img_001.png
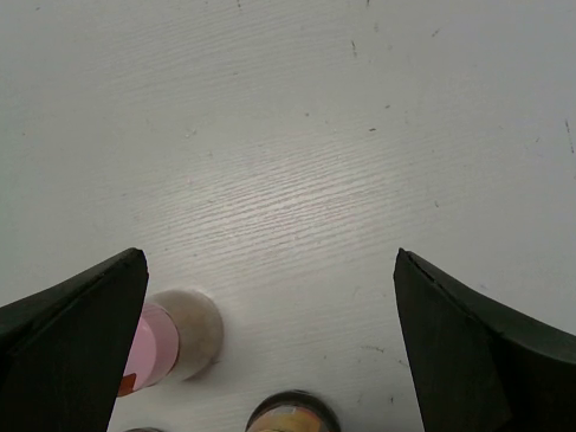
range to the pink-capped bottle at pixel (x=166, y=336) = 253mm
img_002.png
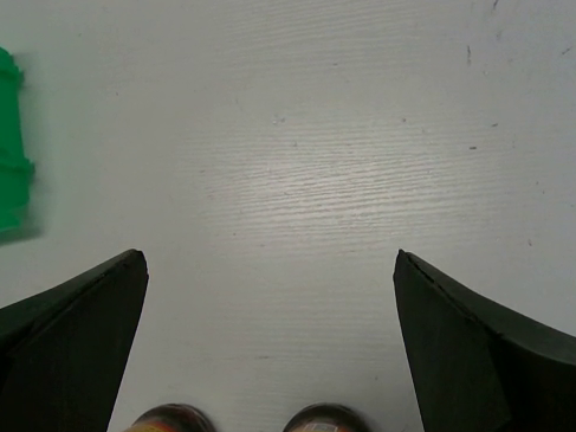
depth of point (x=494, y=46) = 327mm
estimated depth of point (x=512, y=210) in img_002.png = 311mm
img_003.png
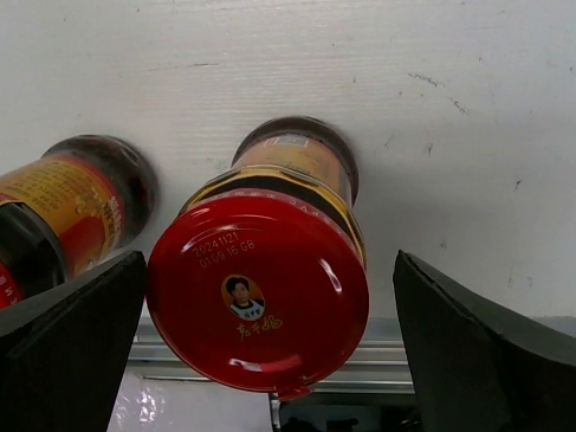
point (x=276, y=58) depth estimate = 236mm
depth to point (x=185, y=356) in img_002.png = 350mm
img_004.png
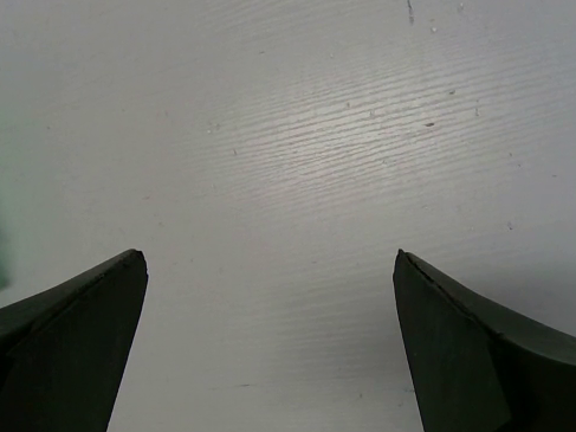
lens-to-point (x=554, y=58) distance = 251mm
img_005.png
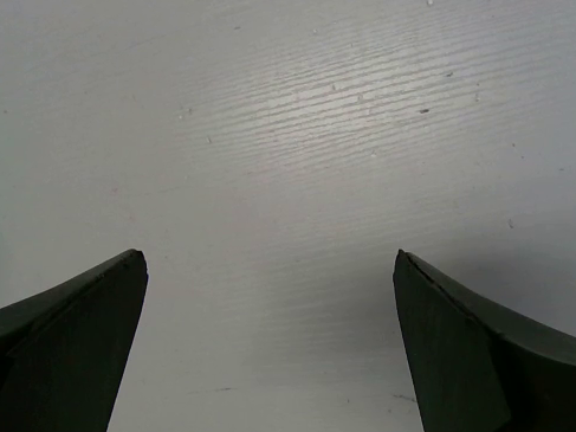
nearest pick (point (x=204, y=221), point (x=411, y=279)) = point (x=411, y=279)
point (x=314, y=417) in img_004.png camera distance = 302mm
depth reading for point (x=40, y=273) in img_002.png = 388mm
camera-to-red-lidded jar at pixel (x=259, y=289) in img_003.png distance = 130mm
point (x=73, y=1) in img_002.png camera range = 417mm
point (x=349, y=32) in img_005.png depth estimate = 253mm
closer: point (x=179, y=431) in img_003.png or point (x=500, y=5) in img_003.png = point (x=500, y=5) in img_003.png
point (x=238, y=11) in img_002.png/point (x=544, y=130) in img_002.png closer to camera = point (x=544, y=130) in img_002.png
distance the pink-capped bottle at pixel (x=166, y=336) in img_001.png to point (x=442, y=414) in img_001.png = 179mm
